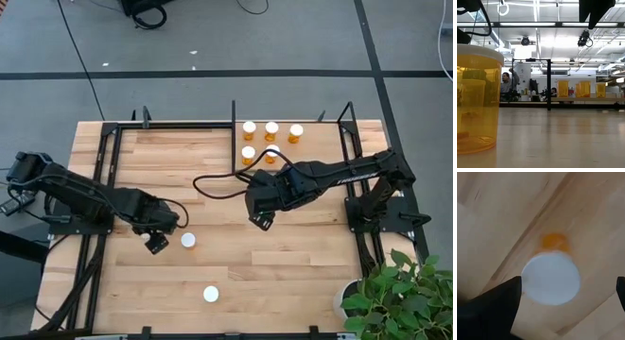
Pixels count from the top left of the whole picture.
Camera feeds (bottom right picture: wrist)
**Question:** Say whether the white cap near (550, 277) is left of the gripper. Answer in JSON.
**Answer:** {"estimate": true}

